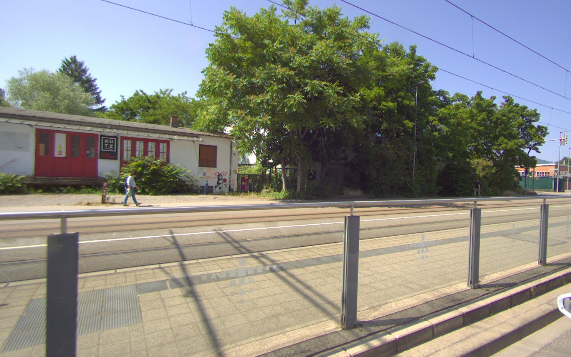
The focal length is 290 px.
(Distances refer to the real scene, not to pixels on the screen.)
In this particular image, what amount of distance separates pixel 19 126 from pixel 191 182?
32.8ft

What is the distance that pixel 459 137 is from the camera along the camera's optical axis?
2611cm

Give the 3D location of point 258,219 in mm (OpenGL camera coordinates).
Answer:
(-939, -1184, -9401)

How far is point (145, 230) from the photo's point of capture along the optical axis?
717 centimetres

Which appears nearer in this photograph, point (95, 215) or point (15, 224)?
point (15, 224)

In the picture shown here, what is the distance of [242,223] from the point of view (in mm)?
8407

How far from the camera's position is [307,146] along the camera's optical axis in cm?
1947

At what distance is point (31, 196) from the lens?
1436 cm

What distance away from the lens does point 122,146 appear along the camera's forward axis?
1912 cm

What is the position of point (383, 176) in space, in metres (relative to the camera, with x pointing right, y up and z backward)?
(7.48, 0.34, -22.89)

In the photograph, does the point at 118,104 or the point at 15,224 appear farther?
the point at 118,104

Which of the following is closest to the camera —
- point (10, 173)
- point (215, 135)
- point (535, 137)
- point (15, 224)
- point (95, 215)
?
point (15, 224)

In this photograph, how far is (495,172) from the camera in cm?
3217

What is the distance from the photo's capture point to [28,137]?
1673cm

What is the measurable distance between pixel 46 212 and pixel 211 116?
44.9 ft

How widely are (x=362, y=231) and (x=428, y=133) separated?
20.3 metres

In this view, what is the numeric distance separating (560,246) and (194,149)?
20.2 meters

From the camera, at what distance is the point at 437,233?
256 inches

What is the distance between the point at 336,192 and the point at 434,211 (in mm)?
9670

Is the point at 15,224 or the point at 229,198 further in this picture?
the point at 229,198

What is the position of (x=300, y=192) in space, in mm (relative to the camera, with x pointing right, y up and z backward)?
(864, -722, -19313)

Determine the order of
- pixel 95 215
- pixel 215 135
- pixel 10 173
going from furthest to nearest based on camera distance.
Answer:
pixel 215 135, pixel 10 173, pixel 95 215

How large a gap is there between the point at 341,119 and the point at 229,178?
9.73 meters
